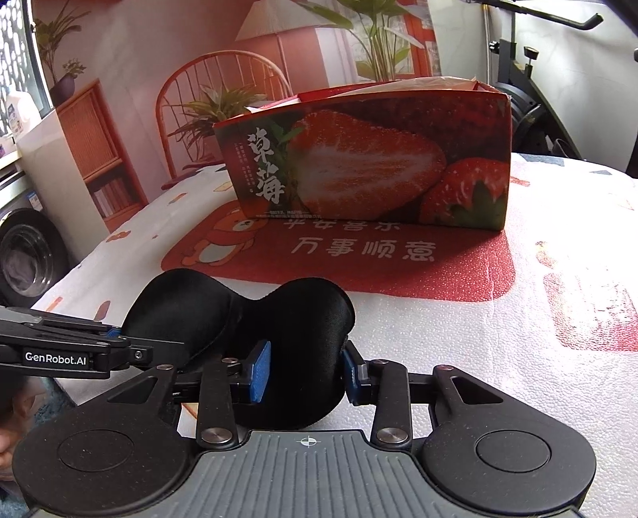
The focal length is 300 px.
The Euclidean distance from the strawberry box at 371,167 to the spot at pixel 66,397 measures 37.4 cm.
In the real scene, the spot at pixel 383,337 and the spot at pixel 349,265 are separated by 8.4 cm, point to point.
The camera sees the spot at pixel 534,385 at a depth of 12.5 cm.
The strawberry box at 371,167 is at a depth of 25.9 cm.
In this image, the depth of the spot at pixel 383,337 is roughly 18.7 cm.
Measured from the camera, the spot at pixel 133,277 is 33.7 cm away.
